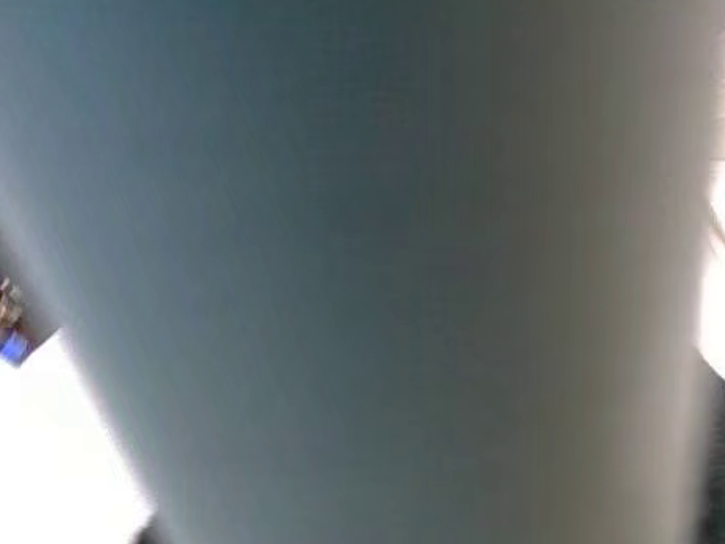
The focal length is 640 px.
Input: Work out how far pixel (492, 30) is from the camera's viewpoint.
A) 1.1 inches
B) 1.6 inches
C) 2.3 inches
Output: B) 1.6 inches
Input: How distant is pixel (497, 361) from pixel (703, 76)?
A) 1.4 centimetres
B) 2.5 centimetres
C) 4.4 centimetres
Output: B) 2.5 centimetres
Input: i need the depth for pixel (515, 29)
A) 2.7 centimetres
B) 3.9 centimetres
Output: B) 3.9 centimetres
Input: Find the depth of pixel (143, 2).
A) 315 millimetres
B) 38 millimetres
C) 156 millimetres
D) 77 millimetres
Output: B) 38 millimetres
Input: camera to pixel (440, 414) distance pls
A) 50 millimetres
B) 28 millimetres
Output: A) 50 millimetres
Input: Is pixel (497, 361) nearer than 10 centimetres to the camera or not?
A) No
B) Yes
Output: B) Yes
